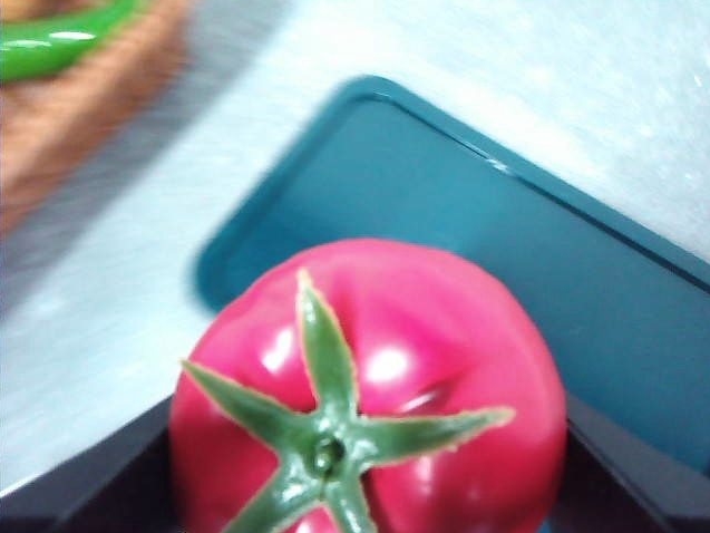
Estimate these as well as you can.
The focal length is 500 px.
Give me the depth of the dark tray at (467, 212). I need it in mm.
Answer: Close to 261 mm.
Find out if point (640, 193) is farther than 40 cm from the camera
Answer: no
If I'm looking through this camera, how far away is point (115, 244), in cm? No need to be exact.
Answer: Maybe 28 cm.
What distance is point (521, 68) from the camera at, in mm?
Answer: Around 287 mm.
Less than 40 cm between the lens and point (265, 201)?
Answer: yes
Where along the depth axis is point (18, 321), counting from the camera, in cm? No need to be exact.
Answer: Approximately 27 cm.
